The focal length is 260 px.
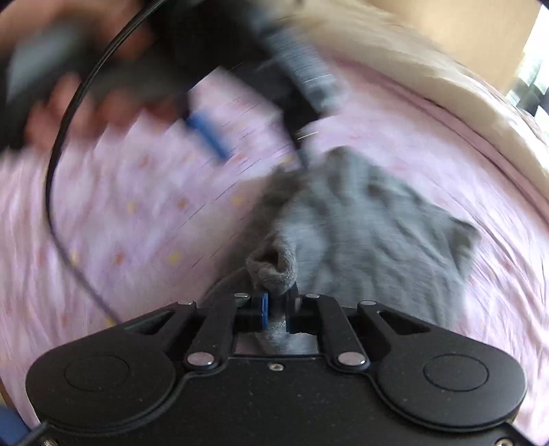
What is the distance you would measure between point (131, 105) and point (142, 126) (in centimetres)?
23.1

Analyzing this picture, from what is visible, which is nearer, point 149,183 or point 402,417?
point 402,417

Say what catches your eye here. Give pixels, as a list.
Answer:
- small grey knit garment (364, 223)
- black cable (52, 171)

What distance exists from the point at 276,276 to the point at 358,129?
32.4cm

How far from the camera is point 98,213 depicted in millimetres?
217

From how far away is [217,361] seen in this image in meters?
0.056

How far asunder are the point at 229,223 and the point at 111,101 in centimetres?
15.9

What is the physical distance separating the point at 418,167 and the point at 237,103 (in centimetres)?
29.2

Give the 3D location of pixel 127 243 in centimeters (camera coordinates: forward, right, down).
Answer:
(20.9, -14.0, 1.6)

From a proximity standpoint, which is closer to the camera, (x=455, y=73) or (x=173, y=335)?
(x=173, y=335)

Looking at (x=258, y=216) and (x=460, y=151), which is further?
(x=460, y=151)

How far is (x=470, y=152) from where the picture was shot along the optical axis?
17.02 inches

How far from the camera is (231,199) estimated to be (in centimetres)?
25.2

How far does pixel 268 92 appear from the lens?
0.381 ft

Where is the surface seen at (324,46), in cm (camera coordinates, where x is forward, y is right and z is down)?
(49.1, 10.9, -42.6)

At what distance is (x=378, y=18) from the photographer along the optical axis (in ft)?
2.288

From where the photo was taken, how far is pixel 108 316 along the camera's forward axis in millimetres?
172

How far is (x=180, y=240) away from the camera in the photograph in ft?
0.723
